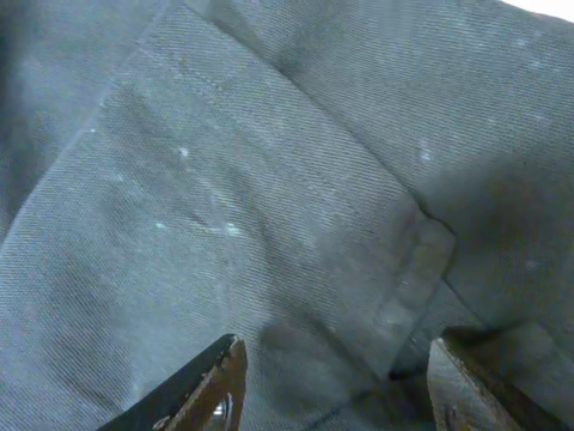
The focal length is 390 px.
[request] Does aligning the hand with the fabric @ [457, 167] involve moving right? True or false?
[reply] true
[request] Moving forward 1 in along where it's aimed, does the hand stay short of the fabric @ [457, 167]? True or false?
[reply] true
